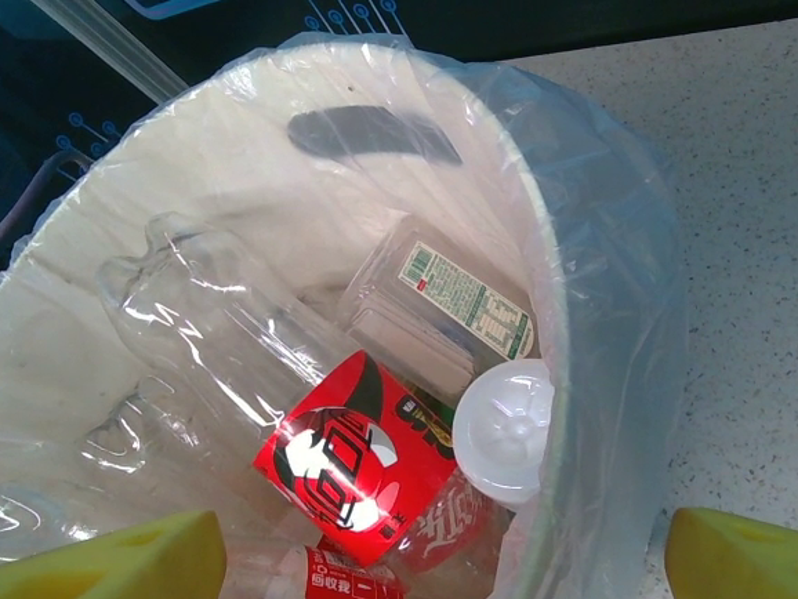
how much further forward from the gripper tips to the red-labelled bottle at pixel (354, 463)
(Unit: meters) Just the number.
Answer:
0.098
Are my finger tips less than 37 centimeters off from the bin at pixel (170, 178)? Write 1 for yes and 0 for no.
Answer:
1
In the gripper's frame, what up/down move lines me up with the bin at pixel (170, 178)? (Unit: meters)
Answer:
up by 0.028
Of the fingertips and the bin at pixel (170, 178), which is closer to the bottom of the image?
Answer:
the fingertips
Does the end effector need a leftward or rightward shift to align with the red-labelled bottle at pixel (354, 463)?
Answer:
left
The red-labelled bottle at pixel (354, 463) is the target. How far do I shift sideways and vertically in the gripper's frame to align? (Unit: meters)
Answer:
left by 0.033; down by 0.064
